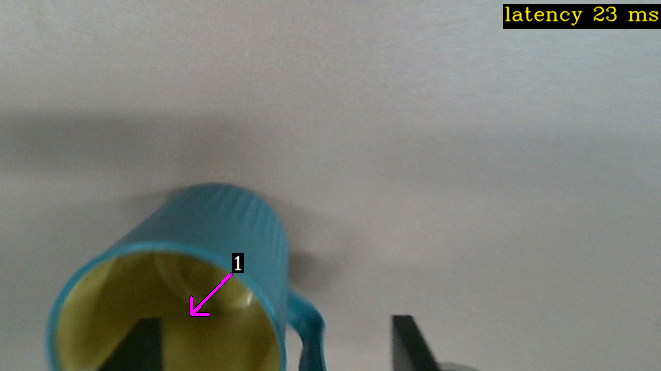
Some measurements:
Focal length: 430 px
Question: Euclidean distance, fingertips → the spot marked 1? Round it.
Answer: Roughly 8 centimetres.

